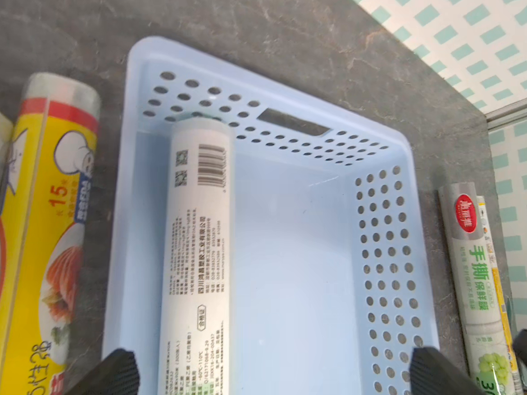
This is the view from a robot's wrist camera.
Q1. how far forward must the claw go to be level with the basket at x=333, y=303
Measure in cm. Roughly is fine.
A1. 16cm

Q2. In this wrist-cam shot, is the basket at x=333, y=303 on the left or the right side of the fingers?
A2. Right

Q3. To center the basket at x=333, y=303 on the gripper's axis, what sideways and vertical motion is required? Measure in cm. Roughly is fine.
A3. Right by 6cm and down by 14cm

